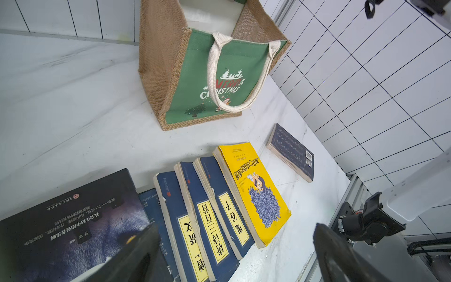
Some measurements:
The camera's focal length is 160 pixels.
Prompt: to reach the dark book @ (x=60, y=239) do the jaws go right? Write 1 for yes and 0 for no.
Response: 0

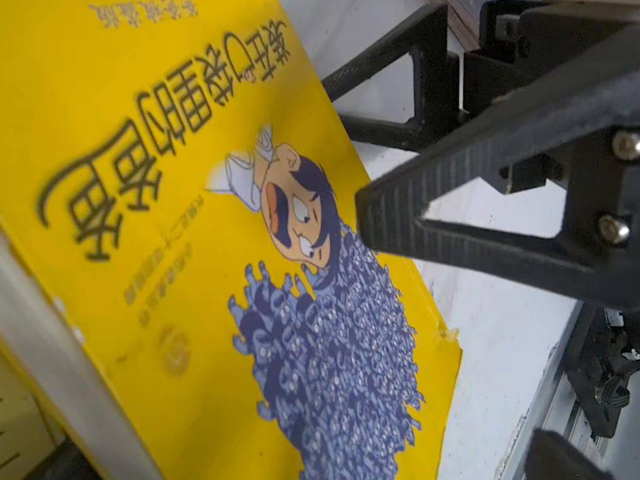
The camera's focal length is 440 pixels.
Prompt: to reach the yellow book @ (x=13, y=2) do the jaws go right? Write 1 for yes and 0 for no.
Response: 0

